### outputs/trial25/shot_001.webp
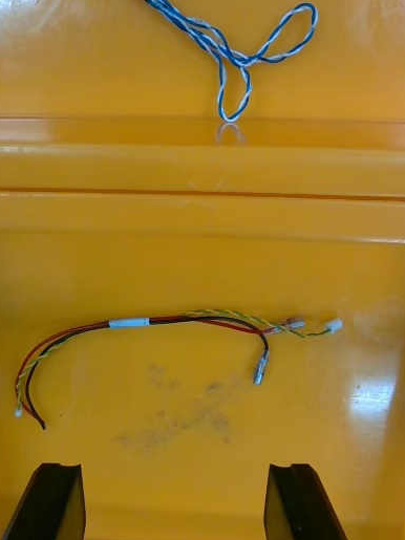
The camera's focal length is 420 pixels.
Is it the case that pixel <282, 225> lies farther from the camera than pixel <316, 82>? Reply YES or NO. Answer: NO
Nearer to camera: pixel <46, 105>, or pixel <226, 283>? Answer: It looks like pixel <46, 105> is nearer.
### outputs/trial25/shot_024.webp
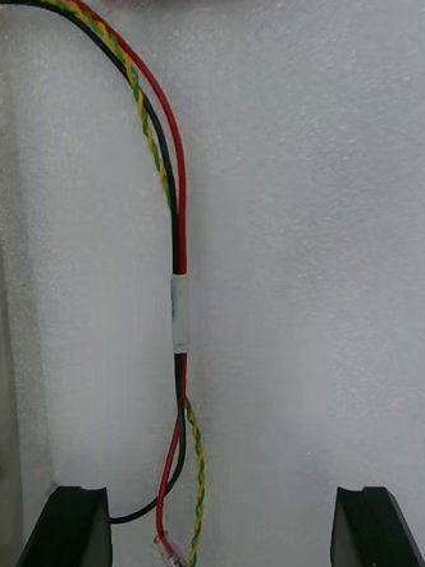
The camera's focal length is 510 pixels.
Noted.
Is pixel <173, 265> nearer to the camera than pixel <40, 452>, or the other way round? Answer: The nearer one is pixel <173, 265>.
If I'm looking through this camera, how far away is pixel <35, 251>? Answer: Pixel <35, 251> sits about 155 mm away.
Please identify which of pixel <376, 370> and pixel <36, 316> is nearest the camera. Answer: Pixel <376, 370> is nearer.
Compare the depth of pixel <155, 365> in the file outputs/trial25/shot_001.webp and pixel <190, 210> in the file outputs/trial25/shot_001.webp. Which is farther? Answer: Pixel <155, 365> in the file outputs/trial25/shot_001.webp.
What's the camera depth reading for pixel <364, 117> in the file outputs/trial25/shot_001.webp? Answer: It's 186 mm away.
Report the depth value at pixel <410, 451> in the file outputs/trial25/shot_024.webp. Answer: Roughly 144 mm.
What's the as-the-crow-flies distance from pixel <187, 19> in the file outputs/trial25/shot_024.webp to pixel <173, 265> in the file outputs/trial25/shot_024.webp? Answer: Estimated: 65 mm.
